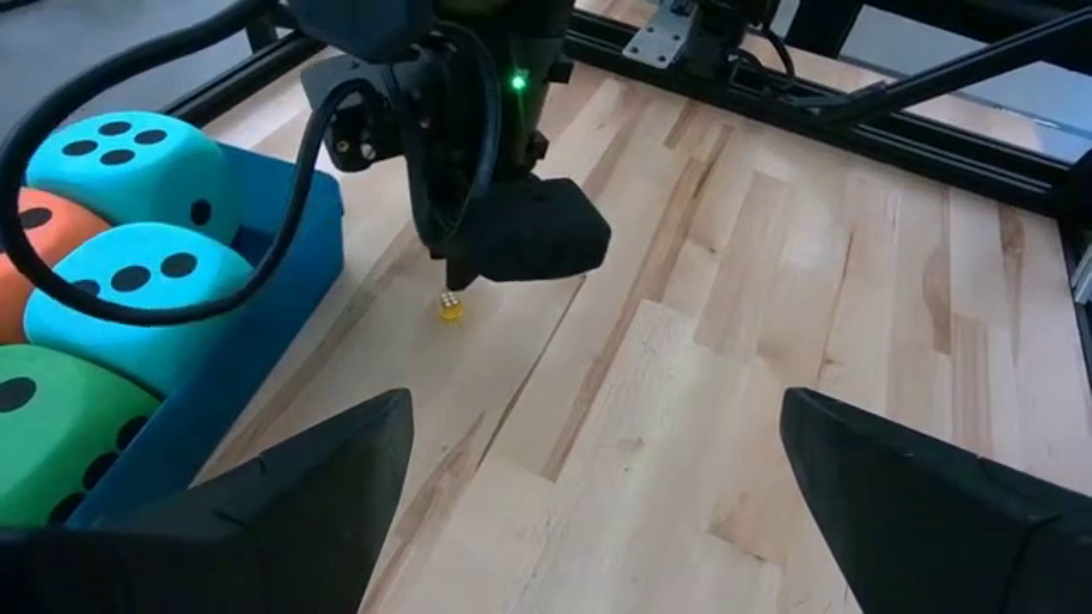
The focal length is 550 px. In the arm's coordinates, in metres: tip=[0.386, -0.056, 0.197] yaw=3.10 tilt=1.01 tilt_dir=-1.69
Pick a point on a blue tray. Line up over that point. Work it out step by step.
Blue tray: pixel (273, 307)
Spot straight below the gripper: (525, 605)
Error right in the picture: about -0.152 m
Error up in the picture: about 0.145 m
Picture right, in the arm's axes = (cos(yaw), sin(yaw)) = (cos(3.10), sin(3.10)) = (-0.999, 0.042)
Picture up, in the arm's axes = (-sin(yaw), cos(yaw)) = (-0.042, -0.999)
Move = error right * picture right + error up * picture up = -0.152 * (-0.999, 0.042) + 0.145 * (-0.042, -0.999) = (0.146, -0.151) m
Goal = tip + move = (0.386, -0.056) + (0.146, -0.151) = (0.532, -0.207) m
Distance to move = sqrt(0.146^2 + (-0.151)^2) = 0.210 m
Already lined up (within 0.02 m)? 0.210 >= 0.02, so no
